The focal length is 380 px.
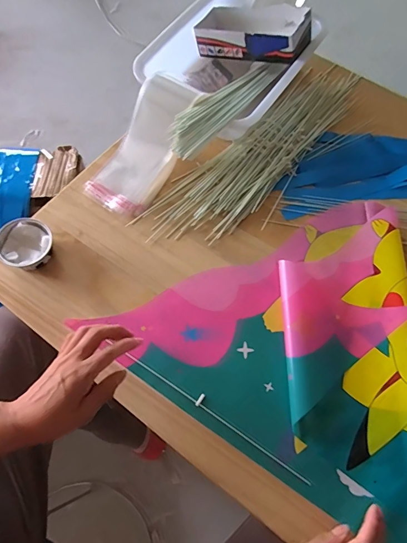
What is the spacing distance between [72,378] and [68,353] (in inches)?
1.46

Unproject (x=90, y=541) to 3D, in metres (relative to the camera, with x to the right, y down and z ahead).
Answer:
(-0.278, 0.662, 0.924)

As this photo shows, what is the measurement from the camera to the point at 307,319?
0.551 meters

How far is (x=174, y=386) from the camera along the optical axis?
521mm

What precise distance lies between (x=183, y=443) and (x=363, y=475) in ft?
0.786

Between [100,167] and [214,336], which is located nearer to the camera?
[214,336]

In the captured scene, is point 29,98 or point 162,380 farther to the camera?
point 29,98

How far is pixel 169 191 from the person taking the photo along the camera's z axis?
2.138 ft

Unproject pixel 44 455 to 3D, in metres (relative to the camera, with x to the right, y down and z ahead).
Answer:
(-0.225, 0.261, 0.534)

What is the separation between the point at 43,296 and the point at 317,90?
0.637m

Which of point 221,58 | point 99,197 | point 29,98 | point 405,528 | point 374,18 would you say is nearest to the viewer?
point 405,528

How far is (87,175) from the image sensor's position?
0.667 metres

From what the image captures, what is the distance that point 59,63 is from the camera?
1568 mm

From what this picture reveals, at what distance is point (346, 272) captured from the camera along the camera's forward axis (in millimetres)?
598

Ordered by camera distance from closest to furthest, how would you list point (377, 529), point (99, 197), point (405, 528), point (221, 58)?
point (377, 529) < point (405, 528) < point (99, 197) < point (221, 58)

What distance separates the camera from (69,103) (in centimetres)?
148.9

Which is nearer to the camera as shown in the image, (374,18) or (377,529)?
(377,529)

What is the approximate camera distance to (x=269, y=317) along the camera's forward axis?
0.569 metres

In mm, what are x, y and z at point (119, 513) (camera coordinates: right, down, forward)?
(-213, 613, 953)

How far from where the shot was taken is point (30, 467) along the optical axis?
1.691 ft

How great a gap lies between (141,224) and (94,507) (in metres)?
0.774

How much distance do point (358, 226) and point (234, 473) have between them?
43.0 centimetres

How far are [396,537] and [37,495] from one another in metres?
0.475
